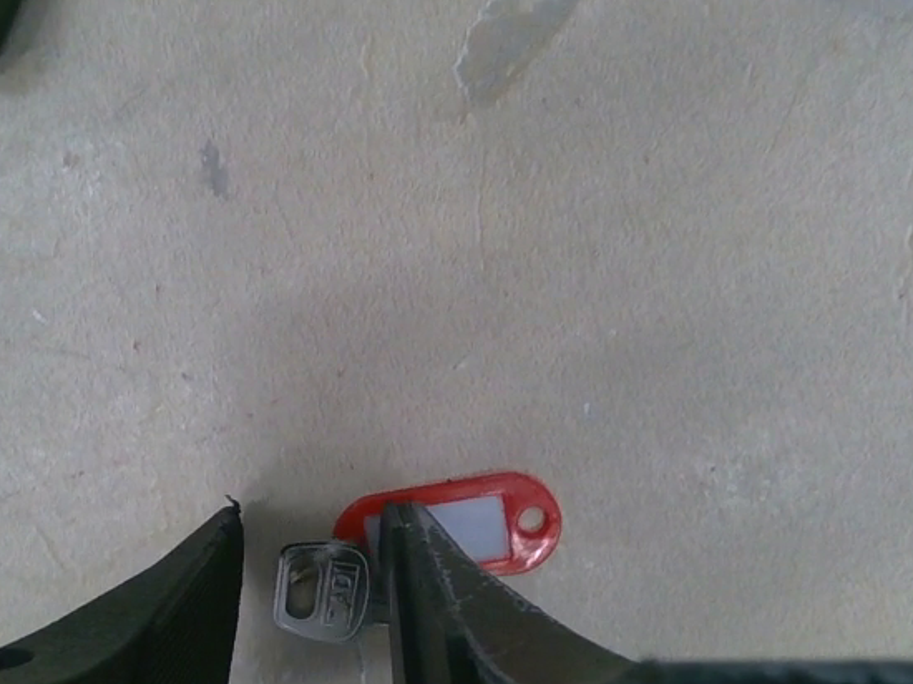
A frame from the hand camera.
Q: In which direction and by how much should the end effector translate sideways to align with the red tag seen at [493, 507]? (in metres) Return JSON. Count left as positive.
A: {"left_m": -0.036}
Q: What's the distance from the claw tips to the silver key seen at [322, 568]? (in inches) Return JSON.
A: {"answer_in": 0.5}
